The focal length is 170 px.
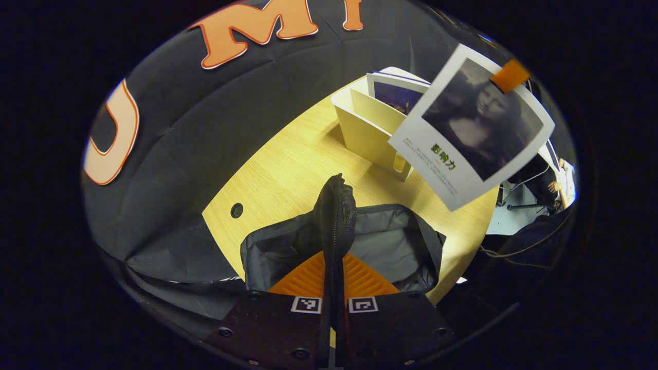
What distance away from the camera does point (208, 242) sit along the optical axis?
1.787 feet

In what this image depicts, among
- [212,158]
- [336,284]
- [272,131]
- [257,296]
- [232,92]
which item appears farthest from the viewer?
[272,131]

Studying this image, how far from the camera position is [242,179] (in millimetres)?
531

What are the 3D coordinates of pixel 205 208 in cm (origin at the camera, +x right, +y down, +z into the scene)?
(-48.9, 8.8, 51.3)

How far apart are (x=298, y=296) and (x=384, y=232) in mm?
303

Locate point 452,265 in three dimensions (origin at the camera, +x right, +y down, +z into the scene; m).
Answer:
(0.316, 0.225, 0.287)

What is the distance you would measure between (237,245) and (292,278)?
428mm

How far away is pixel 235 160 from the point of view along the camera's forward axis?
0.508 meters

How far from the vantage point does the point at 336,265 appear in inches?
4.36

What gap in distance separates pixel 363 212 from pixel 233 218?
0.410m

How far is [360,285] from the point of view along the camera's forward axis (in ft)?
0.283

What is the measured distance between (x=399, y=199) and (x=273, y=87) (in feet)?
1.757

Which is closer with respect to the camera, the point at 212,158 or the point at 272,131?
the point at 212,158

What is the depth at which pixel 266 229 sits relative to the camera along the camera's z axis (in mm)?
357

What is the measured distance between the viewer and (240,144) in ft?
1.576

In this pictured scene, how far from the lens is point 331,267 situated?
0.108 m

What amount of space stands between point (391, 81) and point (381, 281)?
41.6 centimetres

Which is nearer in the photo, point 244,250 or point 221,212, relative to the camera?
point 244,250

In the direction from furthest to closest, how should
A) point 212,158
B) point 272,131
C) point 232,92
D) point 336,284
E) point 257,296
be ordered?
1. point 272,131
2. point 212,158
3. point 232,92
4. point 336,284
5. point 257,296

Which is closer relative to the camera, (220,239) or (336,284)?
(336,284)

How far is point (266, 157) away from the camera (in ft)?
1.813

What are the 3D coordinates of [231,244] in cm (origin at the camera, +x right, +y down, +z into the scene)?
(-30.6, 19.7, 42.1)

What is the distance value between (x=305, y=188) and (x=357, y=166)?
0.542 ft
